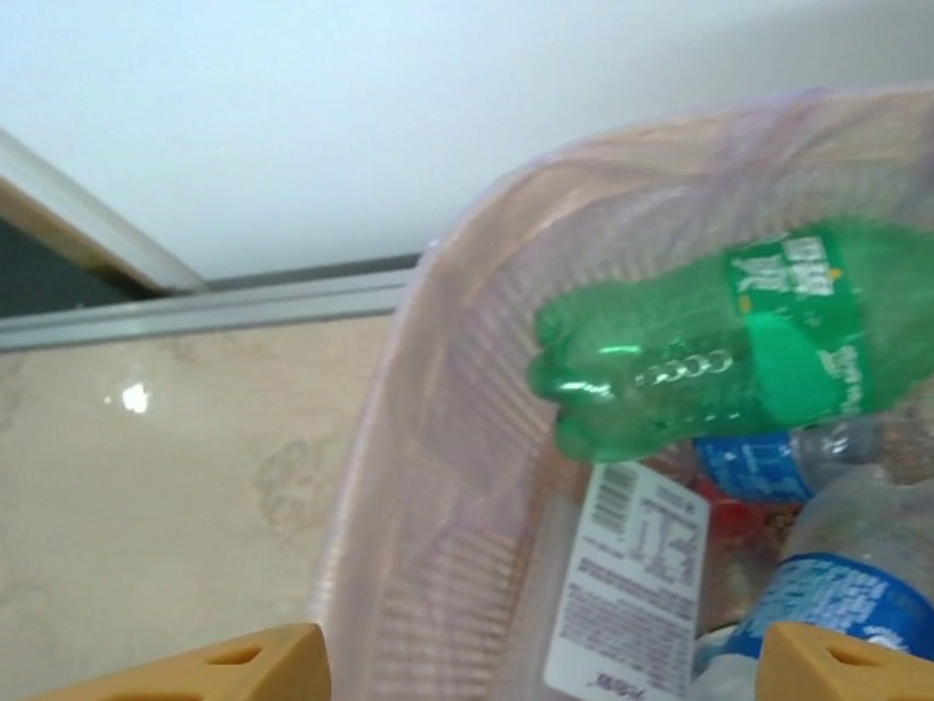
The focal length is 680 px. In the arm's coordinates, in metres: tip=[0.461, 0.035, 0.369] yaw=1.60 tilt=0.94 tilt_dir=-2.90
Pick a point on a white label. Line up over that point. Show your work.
White label: pixel (620, 605)
Spot straight below the gripper: (669, 699)
Gap right in the image ≈ -0.014 m
Gap up in the image ≈ 0.030 m
Image right, in the arm's axes = (cos(yaw), sin(yaw)) = (cos(1.60), sin(1.60)) = (-0.029, 1.000)
Image up, in the arm's axes = (-sin(yaw), cos(yaw)) = (-1.000, -0.029)
Move = gap right · image right + gap up · image up = -0.014 · (-0.029, 1.000) + 0.030 · (-1.000, -0.029) = (-0.030, -0.015) m
Goal = tip + move = (0.461, 0.035) + (-0.030, -0.015) = (0.431, 0.020) m
Length of the move = √((-0.030)² + (-0.015)²) = 0.034 m
Lined up already (within 0.02 m)? 0.034 ≥ 0.02, so no
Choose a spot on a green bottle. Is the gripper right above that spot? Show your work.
Green bottle: pixel (767, 346)
Spot straight below the gripper: (669, 699)
Gap right in the image ≈ 0.042 m
Gap up in the image ≈ 0.090 m
Image right, in the arm's axes = (cos(yaw), sin(yaw)) = (cos(1.60), sin(1.60)) = (-0.029, 1.000)
Image up, in the arm's axes = (-sin(yaw), cos(yaw)) = (-1.000, -0.029)
Move = gap right · image right + gap up · image up = 0.042 · (-0.029, 1.000) + 0.090 · (-1.000, -0.029) = (-0.091, 0.039) m
Goal = tip + move = (0.461, 0.035) + (-0.091, 0.039) = (0.370, 0.074) m
Length of the move = √((-0.091)² + 0.039²) = 0.099 m
Lined up (within 0.02 m)? 0.099 ≥ 0.02, so no
